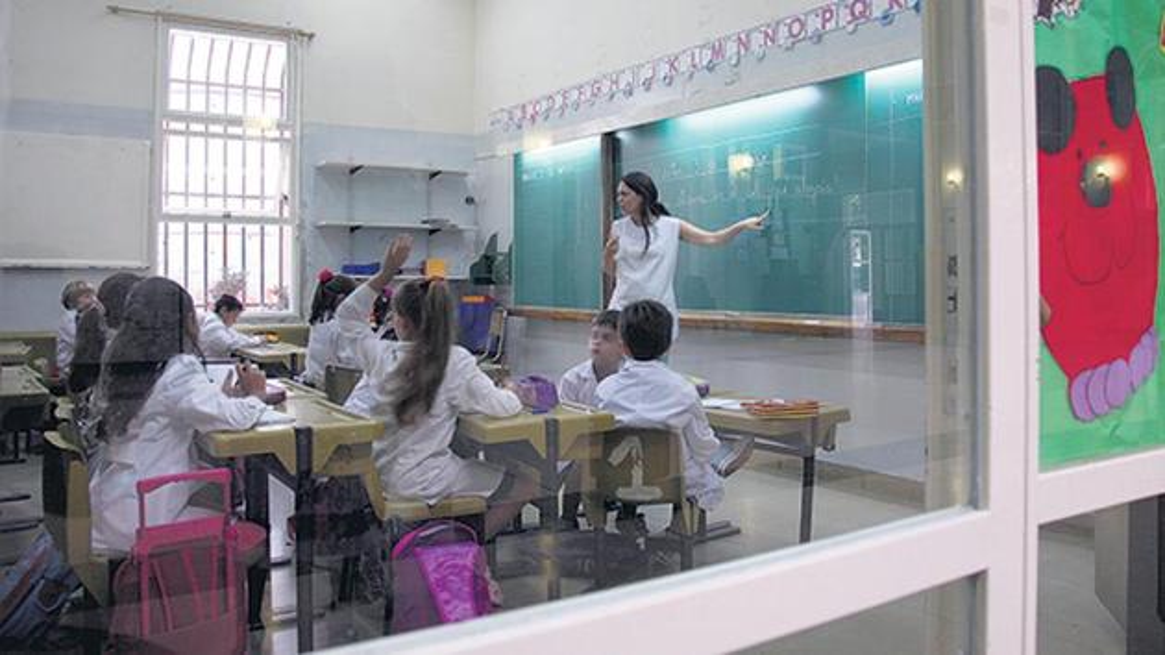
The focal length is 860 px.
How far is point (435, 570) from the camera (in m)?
1.829
